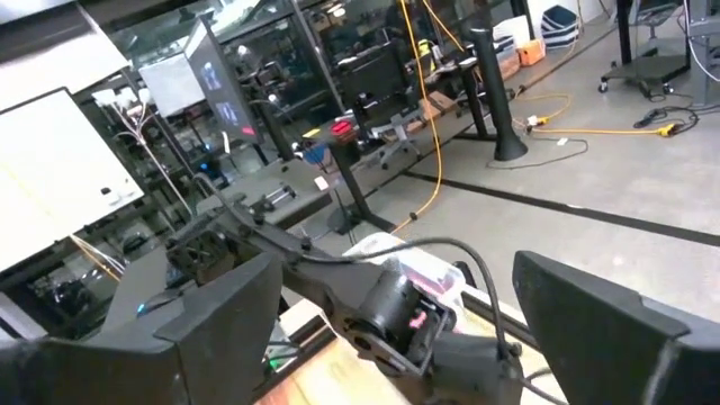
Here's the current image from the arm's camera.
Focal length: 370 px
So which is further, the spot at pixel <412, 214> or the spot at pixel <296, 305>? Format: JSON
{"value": "spot at pixel <412, 214>"}
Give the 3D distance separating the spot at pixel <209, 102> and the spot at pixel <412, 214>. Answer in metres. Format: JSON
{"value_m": 1.79}
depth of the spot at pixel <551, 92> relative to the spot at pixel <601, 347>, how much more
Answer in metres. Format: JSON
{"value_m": 3.77}
